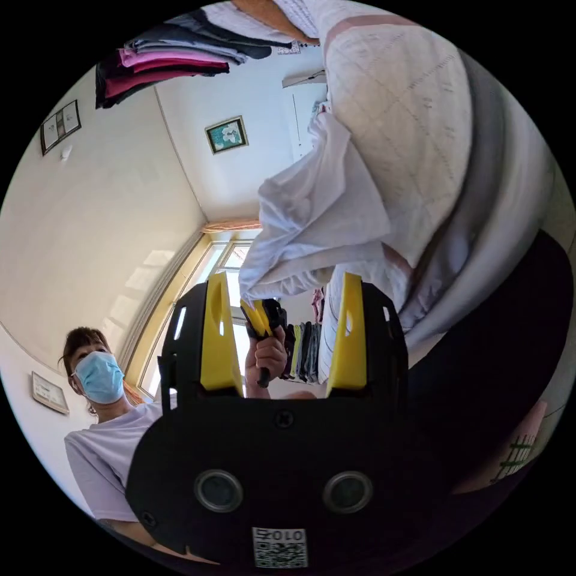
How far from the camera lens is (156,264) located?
6.633 feet

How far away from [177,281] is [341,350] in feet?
9.54

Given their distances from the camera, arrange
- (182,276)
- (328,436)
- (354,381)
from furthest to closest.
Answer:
1. (182,276)
2. (354,381)
3. (328,436)

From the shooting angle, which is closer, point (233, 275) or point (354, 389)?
point (354, 389)

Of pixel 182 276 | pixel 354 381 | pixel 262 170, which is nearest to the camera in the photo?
pixel 354 381

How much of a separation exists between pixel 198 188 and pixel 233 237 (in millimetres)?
1096

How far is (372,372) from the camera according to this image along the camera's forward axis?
0.203 feet

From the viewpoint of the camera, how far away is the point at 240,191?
230.4 centimetres

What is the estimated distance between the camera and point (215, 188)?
230.6cm

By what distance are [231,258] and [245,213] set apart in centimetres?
80.5

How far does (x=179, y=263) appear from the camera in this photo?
238.5 cm

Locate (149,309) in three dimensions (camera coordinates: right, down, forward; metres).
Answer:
(-1.995, 0.218, 1.933)

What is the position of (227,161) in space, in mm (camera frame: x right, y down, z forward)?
(-897, -1956, 1923)

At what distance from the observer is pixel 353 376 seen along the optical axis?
62 millimetres

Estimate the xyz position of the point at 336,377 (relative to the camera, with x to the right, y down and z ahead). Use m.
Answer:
(0.020, 0.034, 0.062)

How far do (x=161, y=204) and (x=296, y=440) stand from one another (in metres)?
2.99

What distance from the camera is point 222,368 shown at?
0.06 m

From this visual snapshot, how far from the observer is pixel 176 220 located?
86.88 inches

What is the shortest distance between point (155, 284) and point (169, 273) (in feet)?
0.96

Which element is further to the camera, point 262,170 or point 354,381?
point 262,170

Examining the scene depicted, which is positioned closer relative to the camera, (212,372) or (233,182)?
(212,372)

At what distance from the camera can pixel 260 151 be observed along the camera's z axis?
1.76 metres

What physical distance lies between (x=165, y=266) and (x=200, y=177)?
155.1 cm
